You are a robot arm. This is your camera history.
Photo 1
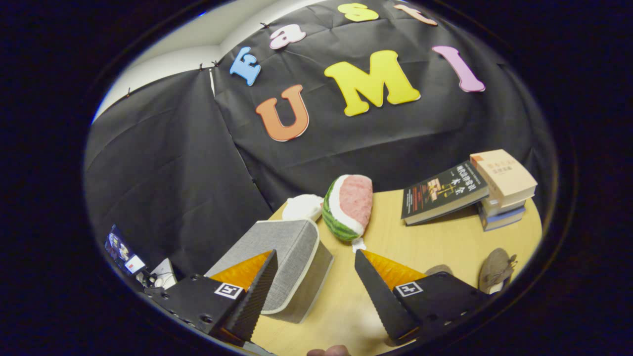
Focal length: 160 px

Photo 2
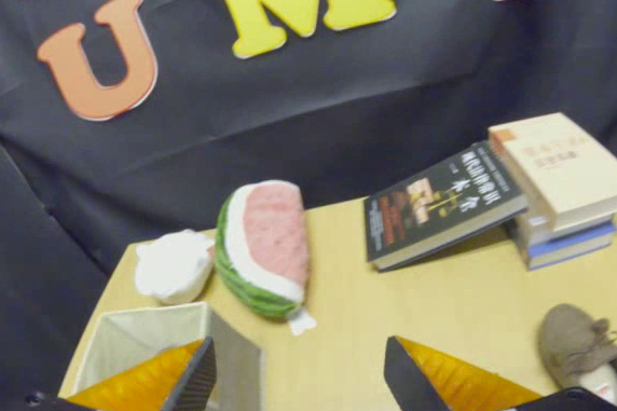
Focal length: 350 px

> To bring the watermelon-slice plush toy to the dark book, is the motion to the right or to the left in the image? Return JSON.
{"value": "right"}
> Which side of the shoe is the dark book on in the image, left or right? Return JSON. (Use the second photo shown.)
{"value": "left"}
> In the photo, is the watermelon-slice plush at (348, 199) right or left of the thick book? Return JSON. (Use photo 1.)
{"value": "left"}
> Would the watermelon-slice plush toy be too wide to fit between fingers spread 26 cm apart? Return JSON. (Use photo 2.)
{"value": false}
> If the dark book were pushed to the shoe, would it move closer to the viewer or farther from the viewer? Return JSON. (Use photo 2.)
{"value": "closer"}
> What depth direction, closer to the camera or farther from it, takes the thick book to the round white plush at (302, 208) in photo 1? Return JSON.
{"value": "farther"}
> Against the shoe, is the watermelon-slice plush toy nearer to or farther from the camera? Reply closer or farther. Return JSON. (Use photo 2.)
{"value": "farther"}
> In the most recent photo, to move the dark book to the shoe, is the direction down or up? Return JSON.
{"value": "down"}
